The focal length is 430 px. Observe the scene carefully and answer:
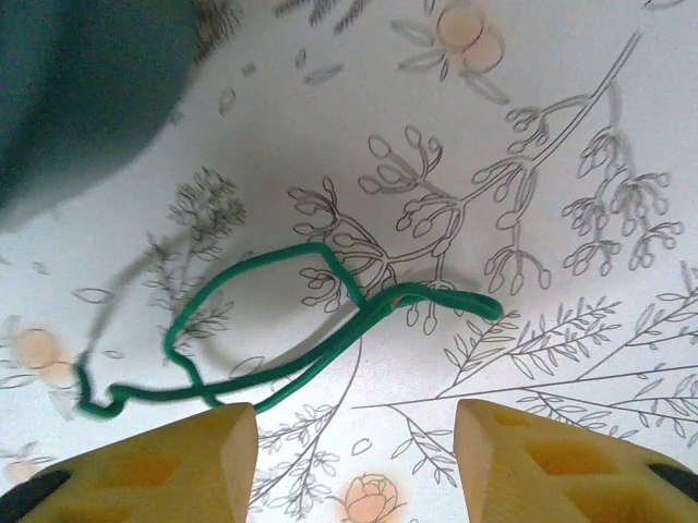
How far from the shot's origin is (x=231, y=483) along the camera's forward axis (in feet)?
0.25

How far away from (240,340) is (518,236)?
7.9 centimetres

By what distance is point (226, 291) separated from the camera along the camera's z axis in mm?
113

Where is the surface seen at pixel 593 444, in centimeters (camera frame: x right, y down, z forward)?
(4.0, 3.0, 6.9)

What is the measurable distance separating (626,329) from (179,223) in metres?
0.12

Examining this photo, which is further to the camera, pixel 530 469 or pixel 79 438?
pixel 79 438

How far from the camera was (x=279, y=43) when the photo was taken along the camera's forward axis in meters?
0.10

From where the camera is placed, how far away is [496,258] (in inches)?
4.38

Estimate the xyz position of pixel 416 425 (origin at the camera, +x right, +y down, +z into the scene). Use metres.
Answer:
(0.019, 0.048, 0.124)

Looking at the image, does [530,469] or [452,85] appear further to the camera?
[452,85]

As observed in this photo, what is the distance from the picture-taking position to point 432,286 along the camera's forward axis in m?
0.11

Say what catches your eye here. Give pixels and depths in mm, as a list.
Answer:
- table (589, 163): 105 mm
- teal tray (76, 87): 99 mm

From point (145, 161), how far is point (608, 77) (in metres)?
0.11

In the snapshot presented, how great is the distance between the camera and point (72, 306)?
114mm

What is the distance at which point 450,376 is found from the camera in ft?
0.39

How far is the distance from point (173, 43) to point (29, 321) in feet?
0.28

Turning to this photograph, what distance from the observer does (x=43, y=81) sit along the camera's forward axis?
9.8 centimetres
